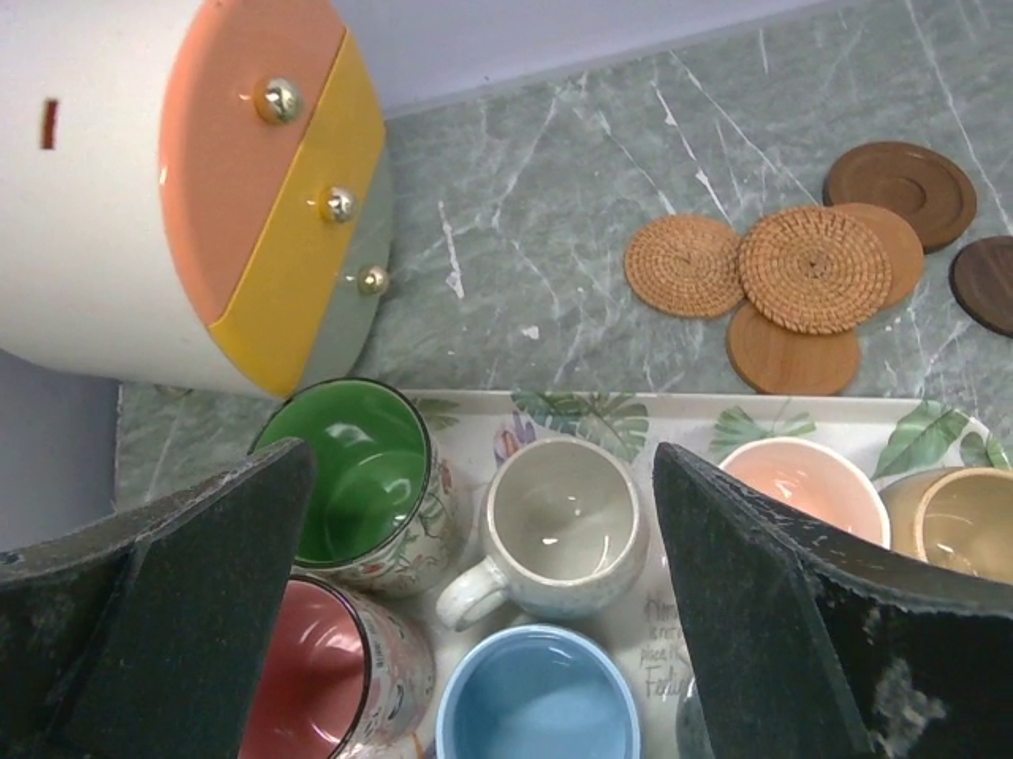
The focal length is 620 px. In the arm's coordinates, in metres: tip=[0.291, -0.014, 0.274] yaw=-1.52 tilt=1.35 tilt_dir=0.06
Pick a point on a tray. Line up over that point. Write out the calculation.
Tray: pixel (895, 438)
Going straight down, the gripper lands at: (539, 585)
Error right in the image ≈ 0.234 m
Error up in the image ≈ 0.104 m
Image right, in the arm's axes = (cos(yaw), sin(yaw)) = (cos(-1.52), sin(-1.52)) = (0.051, -0.999)
Image up, in the arm's axes = (-sin(yaw), cos(yaw)) = (0.999, 0.051)
Move = error right × image right + error up × image up = 0.234 × (0.051, -0.999) + 0.104 × (0.999, 0.051) = (0.116, -0.228) m
New position = tip + move = (0.291, -0.014) + (0.116, -0.228) = (0.407, -0.242) m
Distance to move = √(0.116² + (-0.228)²) = 0.256 m
Lined up already (within 0.02 m)? 0.256 ≥ 0.02, so no
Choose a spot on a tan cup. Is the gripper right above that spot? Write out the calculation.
Tan cup: pixel (952, 514)
Going straight down, the gripper lands at: (539, 585)
Error right in the image ≈ 0.229 m
Error up in the image ≈ 0.042 m
Image right, in the arm's axes = (cos(yaw), sin(yaw)) = (cos(-1.52), sin(-1.52)) = (0.051, -0.999)
Image up, in the arm's axes = (-sin(yaw), cos(yaw)) = (0.999, 0.051)
Move = error right × image right + error up × image up = 0.229 × (0.051, -0.999) + 0.042 × (0.999, 0.051) = (0.054, -0.227) m
New position = tip + move = (0.291, -0.014) + (0.054, -0.227) = (0.345, -0.241) m
Distance to move = √(0.054² + (-0.227)²) = 0.233 m
Lined up (within 0.02 m)? 0.233 ≥ 0.02, so no
